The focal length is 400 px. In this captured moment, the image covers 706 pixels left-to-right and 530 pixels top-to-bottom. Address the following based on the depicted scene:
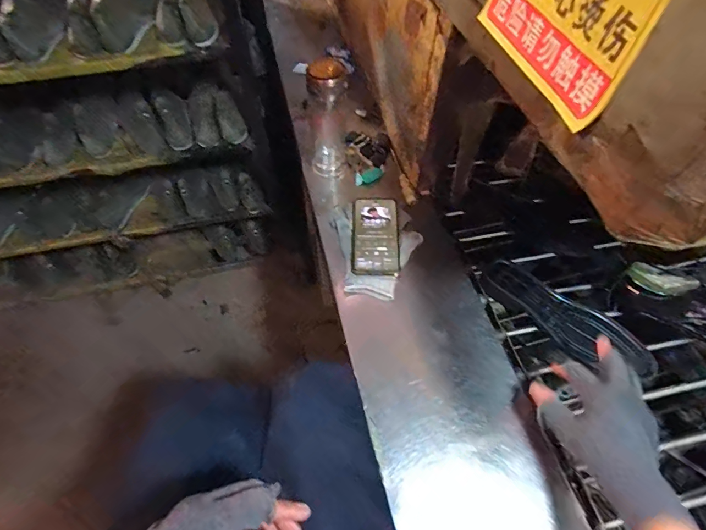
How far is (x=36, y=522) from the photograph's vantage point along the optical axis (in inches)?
46.15

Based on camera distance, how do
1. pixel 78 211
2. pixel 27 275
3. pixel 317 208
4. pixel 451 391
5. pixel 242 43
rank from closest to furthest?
pixel 451 391 → pixel 317 208 → pixel 242 43 → pixel 78 211 → pixel 27 275

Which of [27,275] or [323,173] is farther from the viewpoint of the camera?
[27,275]

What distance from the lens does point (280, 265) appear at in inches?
57.91

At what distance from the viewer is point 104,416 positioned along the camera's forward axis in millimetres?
1346

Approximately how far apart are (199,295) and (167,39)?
33.92 inches

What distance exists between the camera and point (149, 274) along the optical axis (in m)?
1.315

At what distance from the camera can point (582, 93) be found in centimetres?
31.7

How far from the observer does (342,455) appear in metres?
0.503

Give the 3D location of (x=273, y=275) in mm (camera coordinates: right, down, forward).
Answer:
(-287, 37, 1460)

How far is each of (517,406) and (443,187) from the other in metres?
0.377

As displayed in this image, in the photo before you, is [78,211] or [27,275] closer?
[78,211]

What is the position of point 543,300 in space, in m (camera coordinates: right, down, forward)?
(0.309, 0.058, 0.656)

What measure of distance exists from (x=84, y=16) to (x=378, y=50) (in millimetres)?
551

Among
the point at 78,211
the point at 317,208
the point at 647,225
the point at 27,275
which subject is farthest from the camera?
the point at 27,275

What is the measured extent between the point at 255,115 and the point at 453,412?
2.808 ft

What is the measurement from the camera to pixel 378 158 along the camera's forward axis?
31.66 inches

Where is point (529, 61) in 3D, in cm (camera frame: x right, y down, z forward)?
(16.0, -18.5, 36.7)

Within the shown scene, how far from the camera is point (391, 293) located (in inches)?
24.63

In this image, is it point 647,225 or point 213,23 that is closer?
point 647,225

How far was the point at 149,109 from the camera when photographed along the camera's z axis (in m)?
0.903

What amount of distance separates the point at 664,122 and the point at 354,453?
0.455 metres

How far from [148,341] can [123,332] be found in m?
0.084
